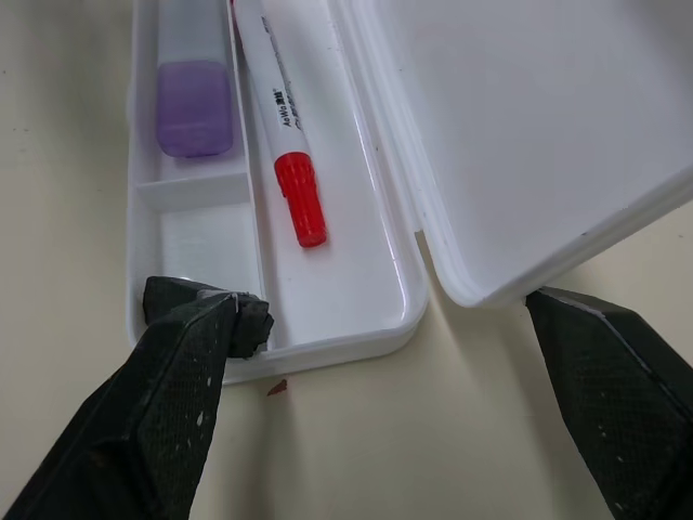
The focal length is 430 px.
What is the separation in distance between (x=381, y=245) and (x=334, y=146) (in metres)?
0.045

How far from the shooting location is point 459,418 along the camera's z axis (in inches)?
5.04

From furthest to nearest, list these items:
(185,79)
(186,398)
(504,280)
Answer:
1. (185,79)
2. (504,280)
3. (186,398)

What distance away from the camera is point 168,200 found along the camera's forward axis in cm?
14.6

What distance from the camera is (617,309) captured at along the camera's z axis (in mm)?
76

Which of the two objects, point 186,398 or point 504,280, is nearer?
point 186,398

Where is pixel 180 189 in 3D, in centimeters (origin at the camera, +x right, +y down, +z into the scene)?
(-5.4, -2.4, 14.4)

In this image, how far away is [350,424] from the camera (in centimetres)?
12.5

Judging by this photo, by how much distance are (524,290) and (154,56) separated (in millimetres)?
168

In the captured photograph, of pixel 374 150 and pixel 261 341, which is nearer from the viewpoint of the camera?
pixel 261 341

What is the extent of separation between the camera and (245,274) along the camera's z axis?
14.2 cm

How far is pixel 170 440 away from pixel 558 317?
0.075 metres

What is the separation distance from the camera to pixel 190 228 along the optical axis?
148 millimetres

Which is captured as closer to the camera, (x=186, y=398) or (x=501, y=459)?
(x=186, y=398)

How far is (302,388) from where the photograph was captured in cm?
12.7

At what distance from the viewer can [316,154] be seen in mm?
162

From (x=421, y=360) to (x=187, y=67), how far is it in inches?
5.07

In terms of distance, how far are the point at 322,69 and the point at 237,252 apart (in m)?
0.089

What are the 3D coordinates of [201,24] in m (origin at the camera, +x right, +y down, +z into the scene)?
(-0.057, -0.097, 0.174)

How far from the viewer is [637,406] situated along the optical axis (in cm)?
6.4

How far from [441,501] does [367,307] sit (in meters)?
0.059

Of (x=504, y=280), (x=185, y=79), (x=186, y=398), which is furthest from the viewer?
(x=185, y=79)

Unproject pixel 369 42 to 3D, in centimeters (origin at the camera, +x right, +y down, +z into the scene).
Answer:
(1.1, -8.3, 16.3)
